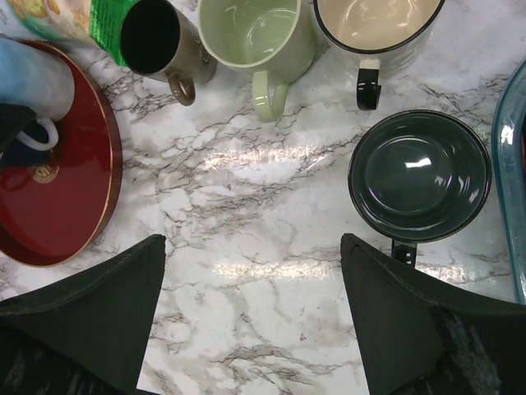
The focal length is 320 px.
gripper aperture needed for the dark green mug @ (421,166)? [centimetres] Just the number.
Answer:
8.9
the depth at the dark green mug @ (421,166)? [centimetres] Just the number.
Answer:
28.7
